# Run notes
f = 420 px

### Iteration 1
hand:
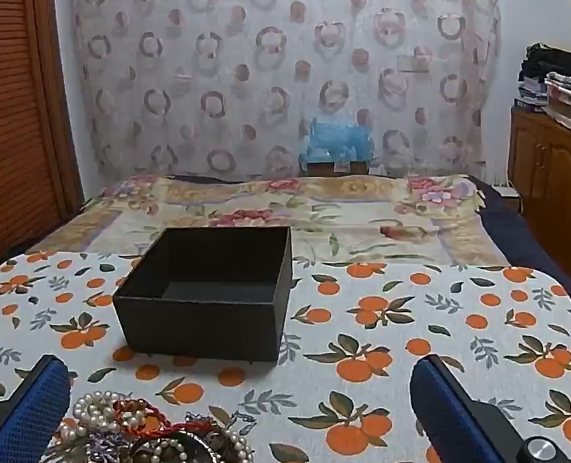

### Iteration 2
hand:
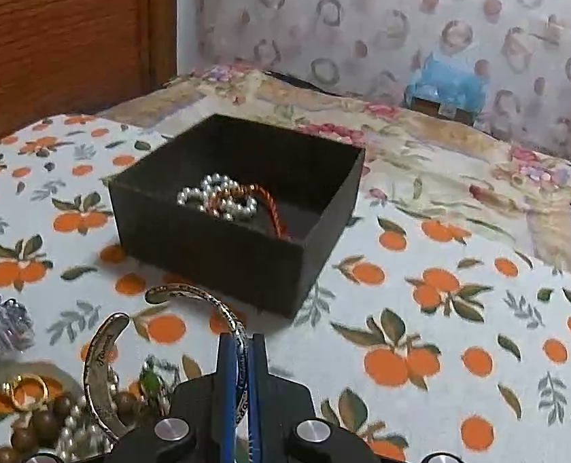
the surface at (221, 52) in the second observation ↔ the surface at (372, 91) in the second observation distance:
87 centimeters
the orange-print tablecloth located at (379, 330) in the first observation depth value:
34 centimeters
